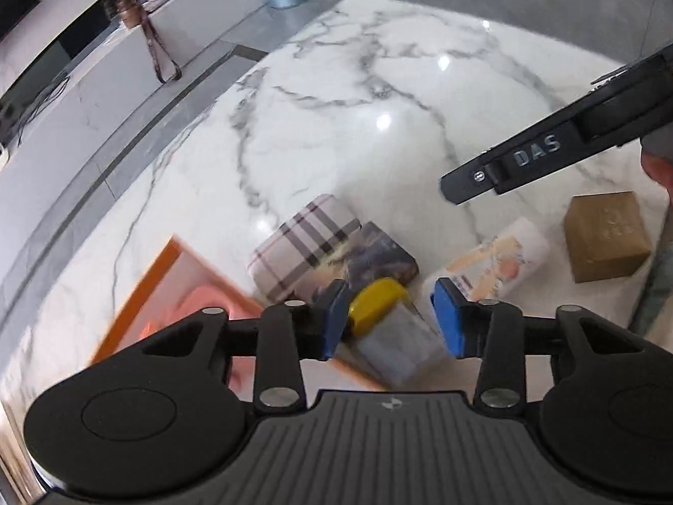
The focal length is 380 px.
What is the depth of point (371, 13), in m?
0.558
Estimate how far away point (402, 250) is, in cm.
29.2
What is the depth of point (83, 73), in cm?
107.1
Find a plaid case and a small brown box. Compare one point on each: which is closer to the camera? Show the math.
Plaid case: pixel (323, 223), depth ≈ 32.1 cm
Small brown box: pixel (606, 238), depth ≈ 24.1 cm
Compare the depths: 24.1 < 32.1
Answer: small brown box
